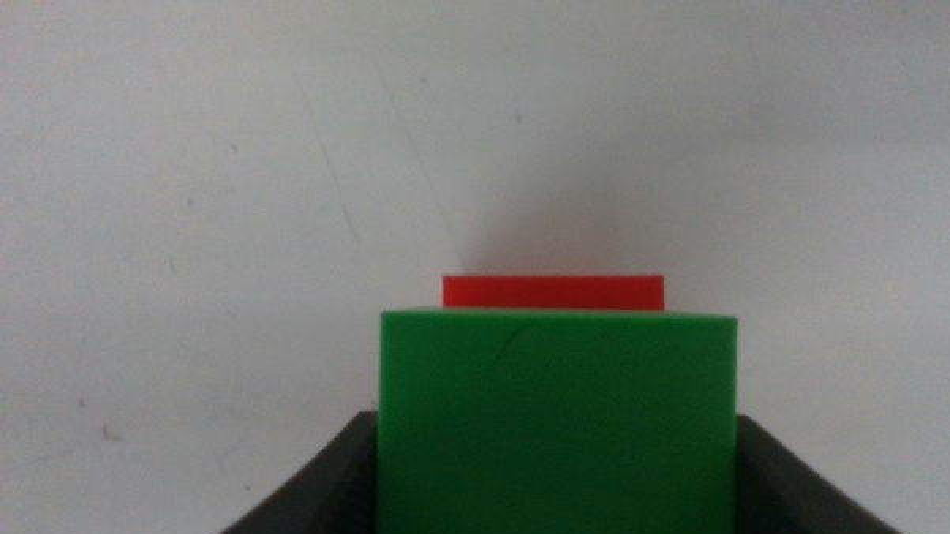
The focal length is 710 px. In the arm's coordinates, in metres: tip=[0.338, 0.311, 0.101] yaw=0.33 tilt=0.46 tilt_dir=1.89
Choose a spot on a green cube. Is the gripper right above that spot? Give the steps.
Green cube: at (557, 435)
Spot straight below the gripper: (546, 473)
Gap right in the image ≈ 0.001 m
Gap up in the image ≈ 0.008 m
Image right, in the arm's axes = (cos(yaw), sin(yaw)) = (cos(0.33), sin(0.33)) = (0.946, 0.324)
Image up, in the arm's axes = (-sin(yaw), cos(yaw)) = (-0.324, 0.946)
Move = gap right × image right + gap up × image up = 0.001 × (0.946, 0.324) + 0.008 × (-0.324, 0.946) = (-0.002, 0.008) m
Goal = tip + move = (0.338, 0.311) + (-0.002, 0.008) = (0.336, 0.319) m
Length of the move = √((-0.002)² + 0.008²) = 0.008 m
Lined up (within 0.02 m)? 0.008 < 0.02, so yes
